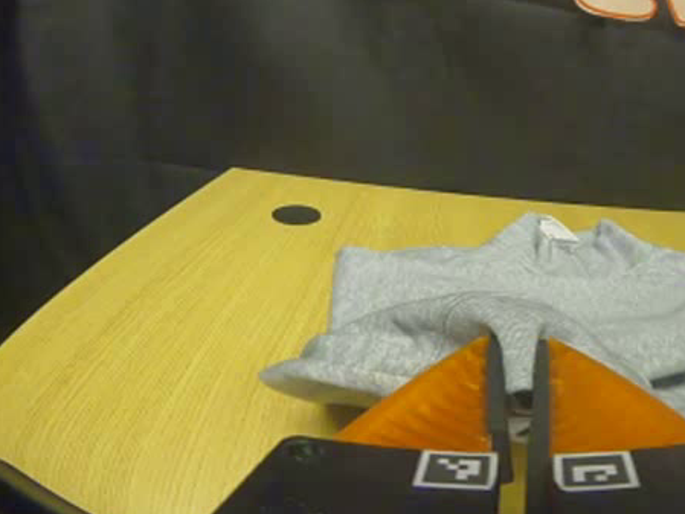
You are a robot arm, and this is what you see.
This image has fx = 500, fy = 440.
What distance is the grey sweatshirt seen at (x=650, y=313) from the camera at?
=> Its depth is about 0.347 meters.
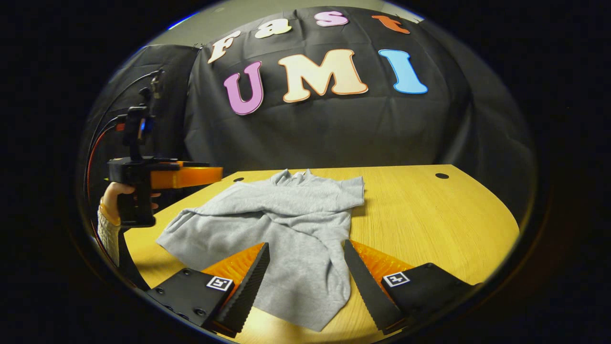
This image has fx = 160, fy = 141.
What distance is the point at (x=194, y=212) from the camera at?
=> Its depth is about 0.336 meters.
